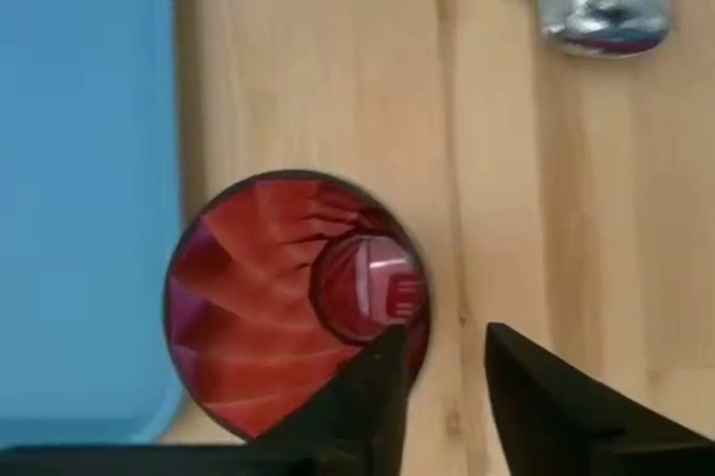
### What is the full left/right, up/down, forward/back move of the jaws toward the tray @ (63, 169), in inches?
Left by 8.7 inches; up by 0.5 inches; forward by 7.3 inches.

